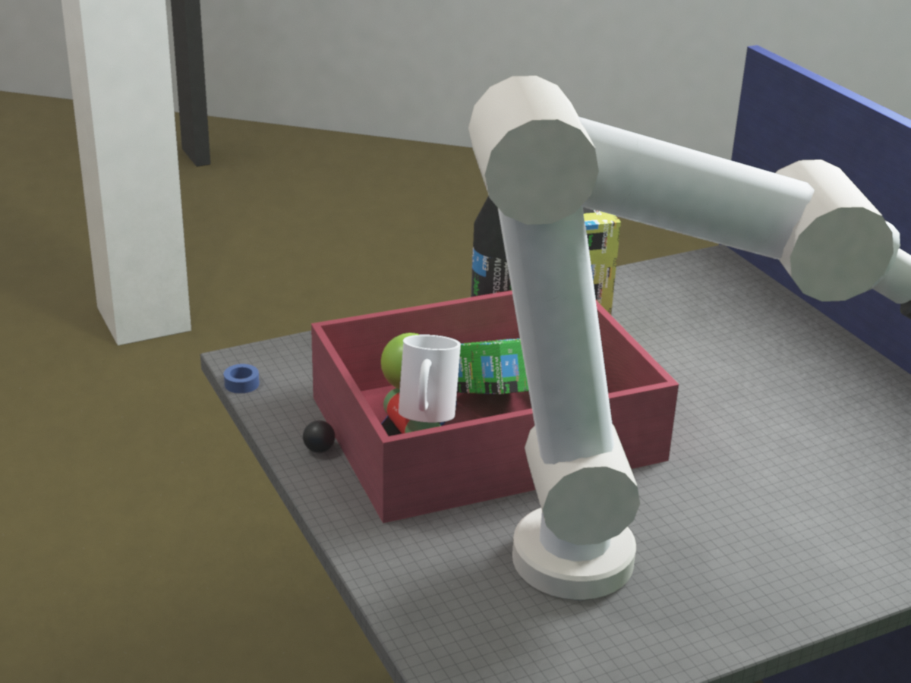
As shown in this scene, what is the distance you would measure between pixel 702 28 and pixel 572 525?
10.307ft

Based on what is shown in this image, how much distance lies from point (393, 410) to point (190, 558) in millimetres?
1150

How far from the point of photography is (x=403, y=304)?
3.745 meters

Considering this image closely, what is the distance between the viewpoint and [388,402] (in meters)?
1.821

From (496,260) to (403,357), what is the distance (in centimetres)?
30.9

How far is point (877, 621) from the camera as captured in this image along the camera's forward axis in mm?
1549

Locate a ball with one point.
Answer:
(319, 436)

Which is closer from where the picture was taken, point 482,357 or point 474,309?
point 482,357

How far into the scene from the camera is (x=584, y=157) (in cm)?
128.9

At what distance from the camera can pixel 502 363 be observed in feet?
5.783

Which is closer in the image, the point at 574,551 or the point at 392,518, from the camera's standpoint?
the point at 574,551

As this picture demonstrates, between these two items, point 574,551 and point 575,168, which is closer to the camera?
point 575,168

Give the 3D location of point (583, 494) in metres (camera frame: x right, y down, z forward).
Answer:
(0.140, 0.168, 1.494)

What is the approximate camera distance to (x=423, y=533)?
1656 millimetres

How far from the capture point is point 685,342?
6.805 feet

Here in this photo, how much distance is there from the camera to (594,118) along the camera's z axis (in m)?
4.574

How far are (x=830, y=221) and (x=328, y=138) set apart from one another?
354.1cm

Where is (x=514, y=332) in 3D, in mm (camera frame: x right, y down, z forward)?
(85, -13, 1974)
